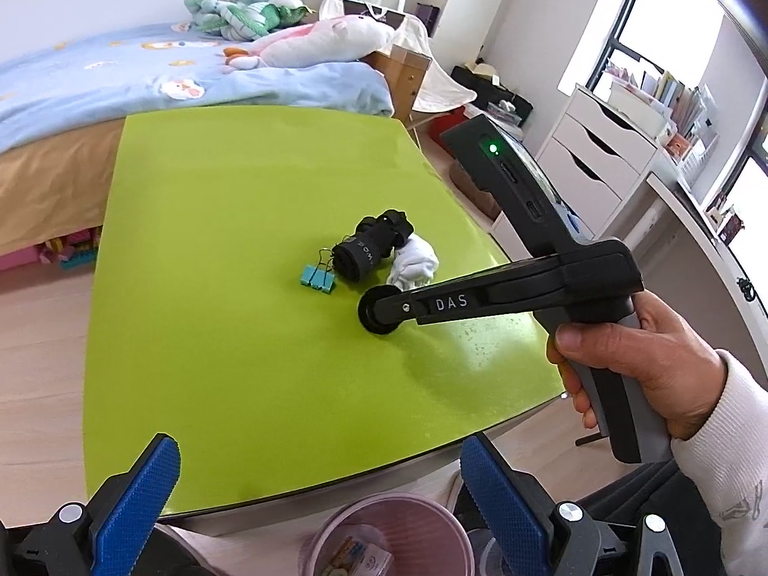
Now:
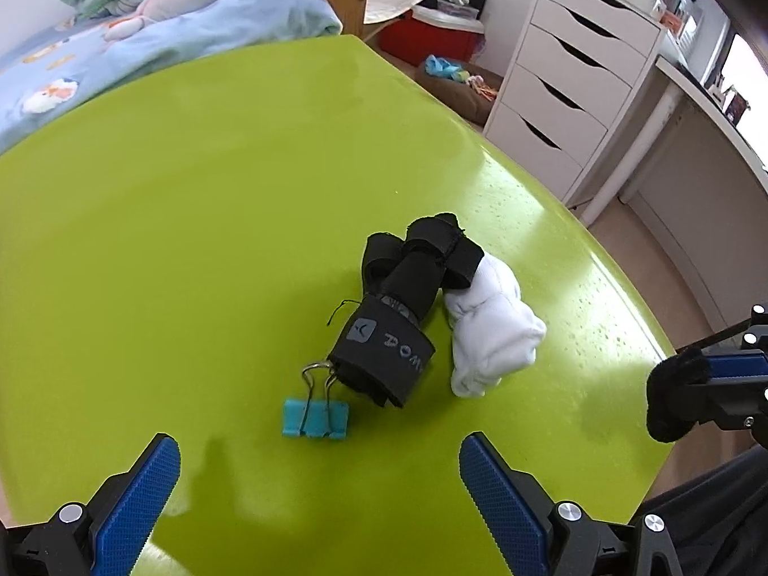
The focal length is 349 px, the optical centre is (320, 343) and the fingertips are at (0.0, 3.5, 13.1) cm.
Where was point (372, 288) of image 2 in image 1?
[359, 232]
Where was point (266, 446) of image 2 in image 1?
[289, 285]
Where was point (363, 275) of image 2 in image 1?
[356, 229]
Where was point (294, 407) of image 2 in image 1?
[309, 268]
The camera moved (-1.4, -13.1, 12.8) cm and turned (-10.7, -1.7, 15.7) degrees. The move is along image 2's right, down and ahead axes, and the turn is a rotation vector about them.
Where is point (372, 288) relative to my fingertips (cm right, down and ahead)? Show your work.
In image 1: (359, 232)
Lens distortion: too large to triangulate
Depth: about 13.7 cm
Right of the camera = (x - centre x) * depth / focal length = (372 - 320) * 13.7 / 349 = 2.0 cm
Down from the camera = (y - centre y) * depth / focal length = (288 - 343) * 13.7 / 349 = -2.2 cm
From the fingertips = (right, down, depth) - fingertips = (2.0, -2.2, 13.7) - (0.0, 3.5, 13.1) = (2.0, -5.7, 0.6) cm
Would closing now pinch that exact spot? no
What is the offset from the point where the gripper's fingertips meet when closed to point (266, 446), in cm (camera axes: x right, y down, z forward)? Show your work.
In image 1: (289, 285)
Lens distortion: small
Without the rotation = (289, 285) rotated by (10.7, 1.7, -15.7) degrees = (274, 226)
Parallax in y = 226 - 446 = -220 px
Pixels from centre = 226 - 343 = -117 px
Depth = (focal length * move down - pixels from centre * move ahead) / parallax = (349 * (-13.1) - (-117) * 12.8) / (-220) = (-4571.9 - (-1497.6)) / (-220) = -3074.3 / (-220) = 14.0 cm
Right of the camera: about -2.3 cm
Down from the camera: about 4.3 cm
From the fingertips = (right, down, depth) - fingertips = (-2.3, 4.3, 14.0) - (0.0, 3.5, 13.1) = (-2.3, 0.8, 0.9) cm
Would closing now pinch that exact spot? maybe
